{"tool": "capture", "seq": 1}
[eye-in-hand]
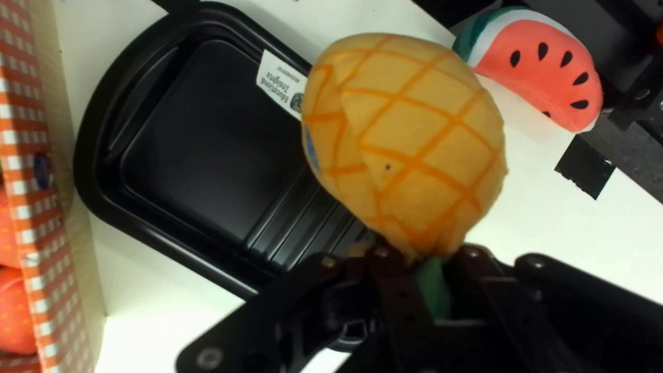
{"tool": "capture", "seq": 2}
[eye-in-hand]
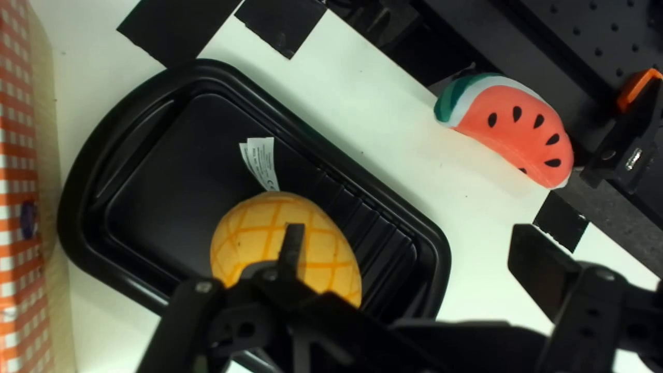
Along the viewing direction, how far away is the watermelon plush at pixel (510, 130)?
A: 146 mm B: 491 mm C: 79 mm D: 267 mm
D
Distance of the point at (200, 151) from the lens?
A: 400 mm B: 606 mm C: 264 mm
C
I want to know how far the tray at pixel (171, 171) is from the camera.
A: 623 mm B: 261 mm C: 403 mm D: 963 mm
B
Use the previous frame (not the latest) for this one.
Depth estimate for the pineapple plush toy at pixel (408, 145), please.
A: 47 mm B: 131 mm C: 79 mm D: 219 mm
B
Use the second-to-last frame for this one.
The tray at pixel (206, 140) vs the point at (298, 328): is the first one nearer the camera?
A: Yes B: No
B
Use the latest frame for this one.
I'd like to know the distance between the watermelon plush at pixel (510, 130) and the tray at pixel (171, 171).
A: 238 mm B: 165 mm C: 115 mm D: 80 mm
A
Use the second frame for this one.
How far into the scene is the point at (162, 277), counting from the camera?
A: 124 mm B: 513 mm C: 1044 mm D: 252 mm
D
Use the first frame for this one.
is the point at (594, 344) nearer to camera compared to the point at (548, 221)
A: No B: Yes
B
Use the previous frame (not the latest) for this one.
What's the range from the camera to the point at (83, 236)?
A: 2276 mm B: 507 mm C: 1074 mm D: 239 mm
D
